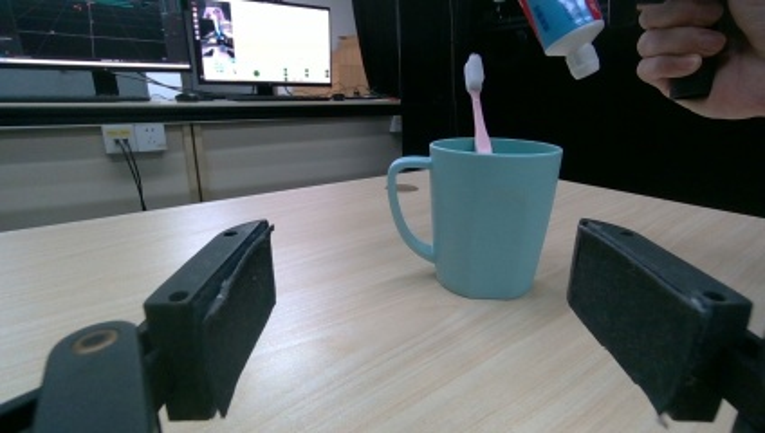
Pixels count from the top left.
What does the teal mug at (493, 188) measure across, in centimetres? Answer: It measures about 10.7 cm.
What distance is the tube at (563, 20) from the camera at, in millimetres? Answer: Its depth is about 240 mm.
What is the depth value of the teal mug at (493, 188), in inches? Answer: About 9.3 in from the camera.
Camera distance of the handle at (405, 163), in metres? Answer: Depth: 0.272 m.
